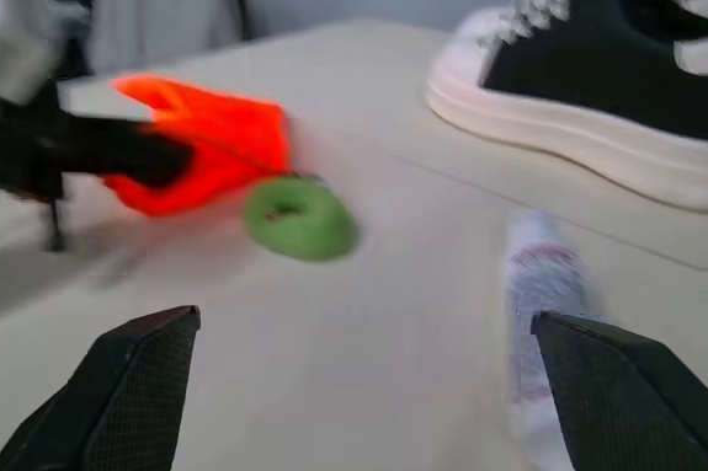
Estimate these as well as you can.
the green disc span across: 2.5 inches
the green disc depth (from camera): 11.0 inches
